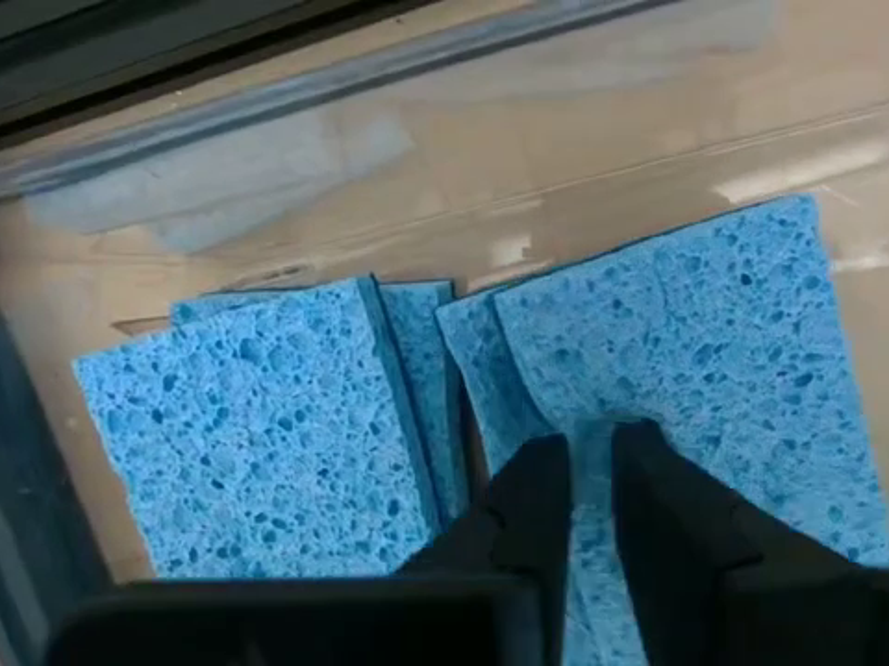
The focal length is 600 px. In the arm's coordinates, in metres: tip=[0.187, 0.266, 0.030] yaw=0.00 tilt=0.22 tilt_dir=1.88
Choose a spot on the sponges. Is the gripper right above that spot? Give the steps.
Sponges: at (484, 417)
Spot straight below the gripper: (579, 395)
Offset right in the image: about -0.018 m
Offset up in the image: about 0.004 m
Image right, in the arm's axes = (cos(yaw), sin(yaw)) = (cos(0.00), sin(0.00)) = (1.000, 0.000)
Image up, in the arm's axes = (-sin(yaw), cos(yaw)) = (0.000, 1.000)
Move = offset right * image right + offset up * image up = -0.018 * (1.000, 0.000) + 0.004 * (0.000, 1.000) = (-0.018, 0.004) m
New position = tip + move = (0.187, 0.266) + (-0.018, 0.004) = (0.169, 0.270) m
Length of the move = sqrt((-0.018)^2 + 0.004^2) = 0.018 m
Lined up (within 0.02 m)? 0.018 < 0.02, so yes
